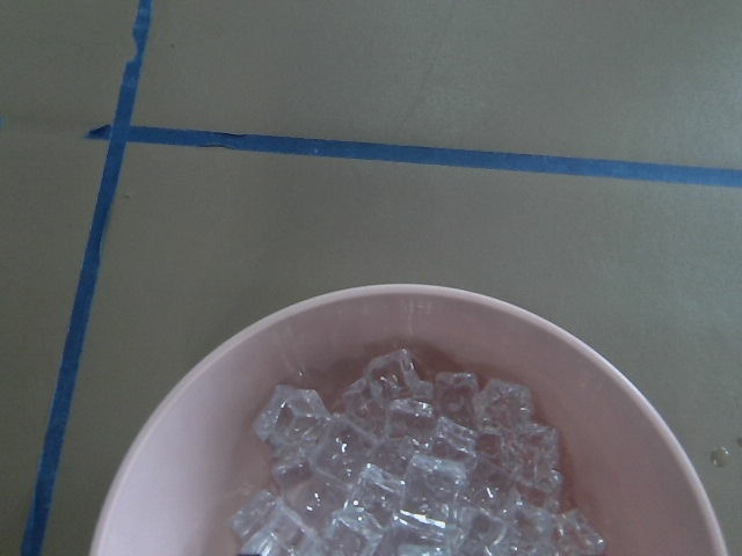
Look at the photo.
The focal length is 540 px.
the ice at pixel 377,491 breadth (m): 0.019
